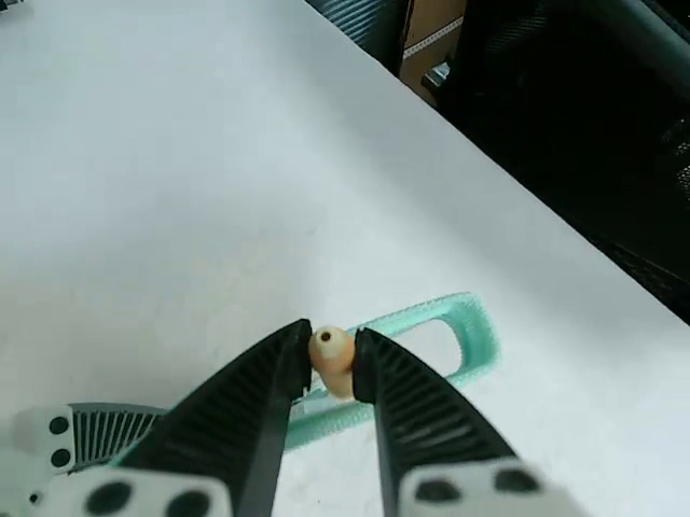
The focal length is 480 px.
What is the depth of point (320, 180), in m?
0.426
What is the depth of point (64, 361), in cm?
32.8
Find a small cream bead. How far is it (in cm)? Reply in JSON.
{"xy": [328, 358], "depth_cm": 13.0}
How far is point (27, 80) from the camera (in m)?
0.419
